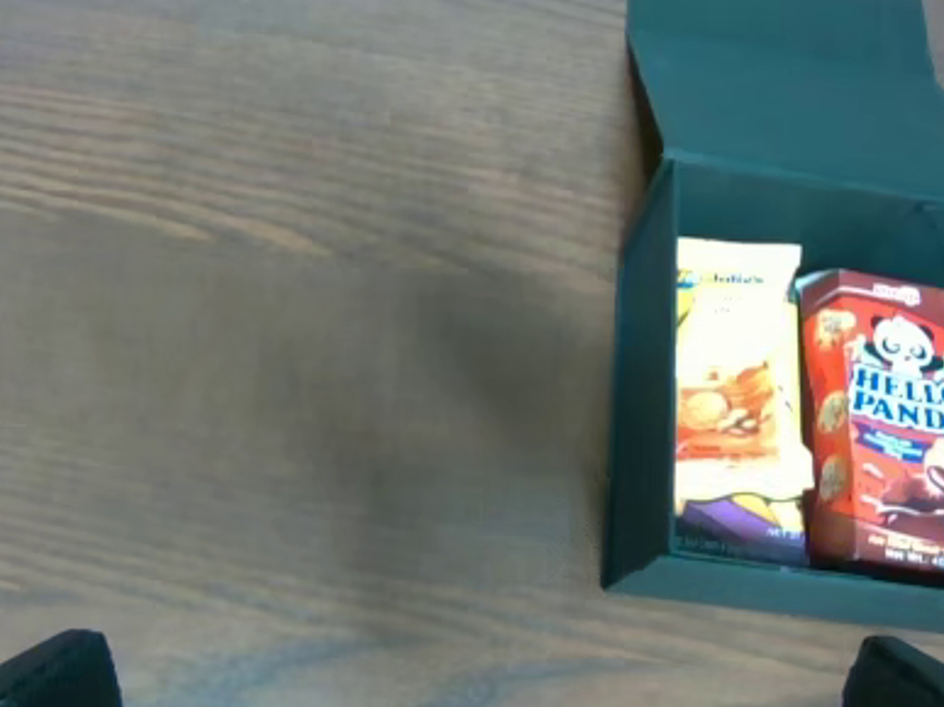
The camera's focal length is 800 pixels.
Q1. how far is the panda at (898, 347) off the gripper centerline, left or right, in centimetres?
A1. Estimate: 19.4 cm right.

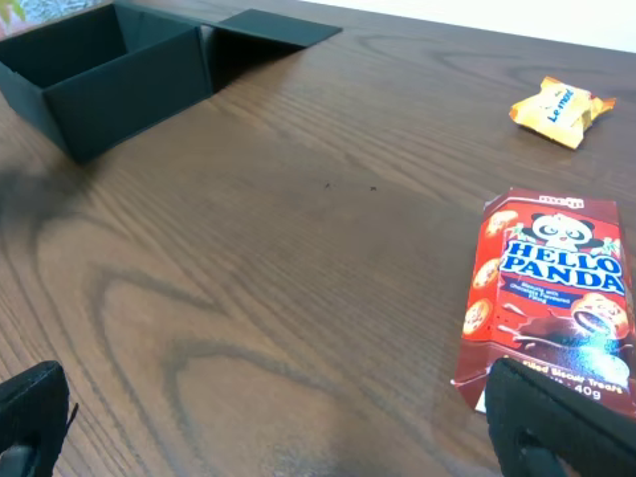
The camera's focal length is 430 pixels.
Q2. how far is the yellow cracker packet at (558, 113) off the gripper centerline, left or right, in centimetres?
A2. Estimate: 24.5 cm right.

